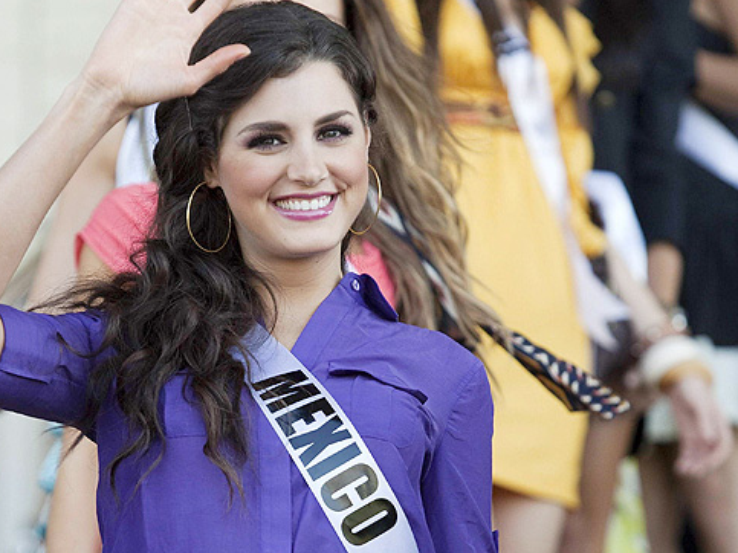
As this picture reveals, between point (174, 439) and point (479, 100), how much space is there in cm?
313

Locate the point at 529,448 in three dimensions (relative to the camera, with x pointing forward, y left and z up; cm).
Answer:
(644, -34, -37)

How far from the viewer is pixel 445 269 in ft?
18.0

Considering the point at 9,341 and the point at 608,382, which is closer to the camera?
the point at 9,341

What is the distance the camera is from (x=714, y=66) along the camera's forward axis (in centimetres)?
895

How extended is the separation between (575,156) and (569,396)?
243 centimetres

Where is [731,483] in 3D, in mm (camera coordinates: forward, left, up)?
(8713, -1047, -599)

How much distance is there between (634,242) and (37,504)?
2.00m

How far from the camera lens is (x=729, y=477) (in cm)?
874

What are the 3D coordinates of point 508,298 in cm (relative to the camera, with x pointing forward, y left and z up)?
(668, -31, -5)

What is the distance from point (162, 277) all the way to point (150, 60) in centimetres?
42

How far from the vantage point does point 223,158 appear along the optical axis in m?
4.20

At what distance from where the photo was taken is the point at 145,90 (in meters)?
3.94

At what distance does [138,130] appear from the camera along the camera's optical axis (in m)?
6.11

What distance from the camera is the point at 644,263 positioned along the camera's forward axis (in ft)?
25.5

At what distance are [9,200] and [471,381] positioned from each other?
760 mm

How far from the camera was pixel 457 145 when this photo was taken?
620cm

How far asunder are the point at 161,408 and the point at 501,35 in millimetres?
3174

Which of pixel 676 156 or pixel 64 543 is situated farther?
pixel 676 156

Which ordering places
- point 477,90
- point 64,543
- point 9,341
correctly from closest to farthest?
point 9,341, point 64,543, point 477,90

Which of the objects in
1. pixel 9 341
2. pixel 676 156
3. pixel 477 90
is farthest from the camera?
pixel 676 156

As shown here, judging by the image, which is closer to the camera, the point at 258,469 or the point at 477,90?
the point at 258,469

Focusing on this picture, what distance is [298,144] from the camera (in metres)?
4.11
